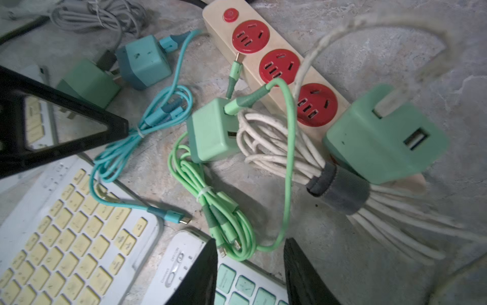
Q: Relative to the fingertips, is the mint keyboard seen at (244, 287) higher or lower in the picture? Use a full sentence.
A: The mint keyboard seen at (244, 287) is lower in the picture.
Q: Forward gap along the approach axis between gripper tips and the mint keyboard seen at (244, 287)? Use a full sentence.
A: Along where the gripper points, the separation between its tips and the mint keyboard seen at (244, 287) is 1.2 centimetres.
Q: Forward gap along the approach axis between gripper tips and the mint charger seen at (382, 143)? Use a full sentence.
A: Along where the gripper points, the separation between its tips and the mint charger seen at (382, 143) is 1.1 centimetres.
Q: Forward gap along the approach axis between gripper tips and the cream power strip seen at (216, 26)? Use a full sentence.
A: Along where the gripper points, the separation between its tips and the cream power strip seen at (216, 26) is 14.9 centimetres.
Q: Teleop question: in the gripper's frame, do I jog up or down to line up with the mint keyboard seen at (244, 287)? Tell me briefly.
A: Go down.
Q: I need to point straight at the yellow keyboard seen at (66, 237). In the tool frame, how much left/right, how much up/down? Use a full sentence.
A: The gripper should go 17.1 centimetres to the left and 5.1 centimetres down.
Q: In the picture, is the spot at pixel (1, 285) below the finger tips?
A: Yes.
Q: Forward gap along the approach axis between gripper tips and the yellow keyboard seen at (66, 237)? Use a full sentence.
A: Along where the gripper points, the separation between its tips and the yellow keyboard seen at (66, 237) is 4.5 centimetres.
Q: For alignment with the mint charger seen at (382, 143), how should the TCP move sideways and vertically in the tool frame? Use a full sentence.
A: You point straight at the mint charger seen at (382, 143) after moving 6.2 centimetres to the right and 5.5 centimetres up.
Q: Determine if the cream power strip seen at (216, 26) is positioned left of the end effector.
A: yes
